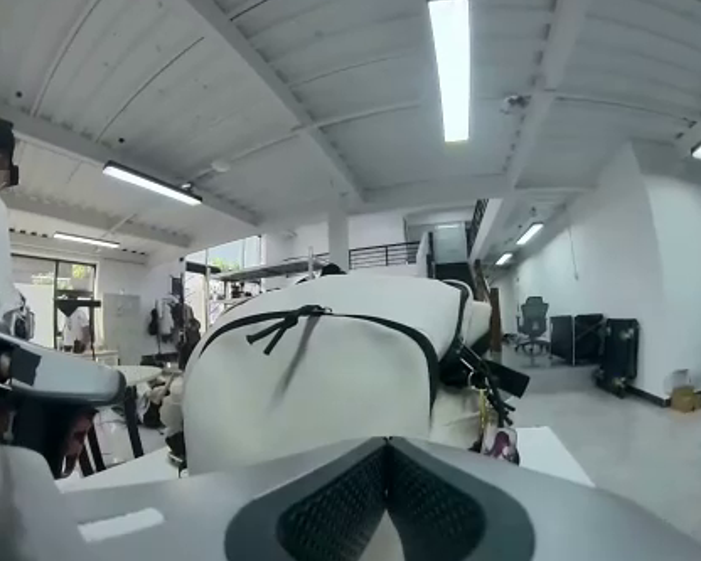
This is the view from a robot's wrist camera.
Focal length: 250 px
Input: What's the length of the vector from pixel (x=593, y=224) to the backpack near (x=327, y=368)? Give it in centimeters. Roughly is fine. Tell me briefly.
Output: Roughly 406 centimeters.
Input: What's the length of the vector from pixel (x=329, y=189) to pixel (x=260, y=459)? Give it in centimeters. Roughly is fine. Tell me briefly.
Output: I'd say 368 centimeters.
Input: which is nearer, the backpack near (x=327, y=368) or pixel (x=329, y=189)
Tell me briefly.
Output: The backpack near (x=327, y=368) is closest.
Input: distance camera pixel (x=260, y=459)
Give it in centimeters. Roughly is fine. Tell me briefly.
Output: That's 16 centimeters.
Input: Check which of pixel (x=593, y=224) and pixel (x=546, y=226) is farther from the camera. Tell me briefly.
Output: Pixel (x=546, y=226), it's more distant.
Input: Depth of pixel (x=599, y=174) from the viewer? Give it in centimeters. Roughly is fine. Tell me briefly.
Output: Around 224 centimeters.
